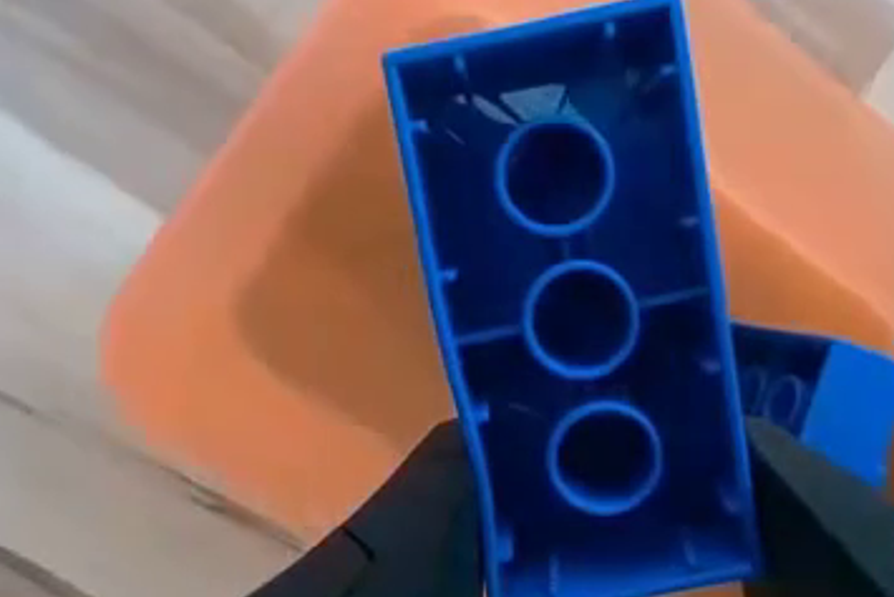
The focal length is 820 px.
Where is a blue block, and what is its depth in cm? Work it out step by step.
Location: (618, 386)
Endpoints: (530, 23), (641, 595)
Span in the image = √((641 − 530)² + (595 − 23)²) = 583 px
True span ≈ 6.1 cm
Distance from the camera = focal length × true span / span in the image = 820 × 6.1 / 583 = 8.6 cm
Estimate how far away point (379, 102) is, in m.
0.212
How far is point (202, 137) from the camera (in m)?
0.206
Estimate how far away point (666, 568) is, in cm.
8.8
